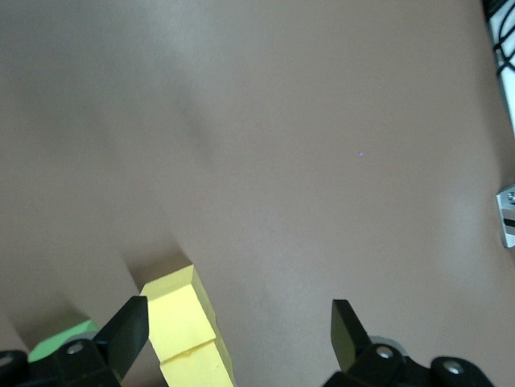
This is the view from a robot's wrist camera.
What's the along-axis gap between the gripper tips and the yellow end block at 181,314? 13.0 cm
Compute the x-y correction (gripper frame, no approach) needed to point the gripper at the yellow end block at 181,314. 6.6 cm left, then 6.2 cm down
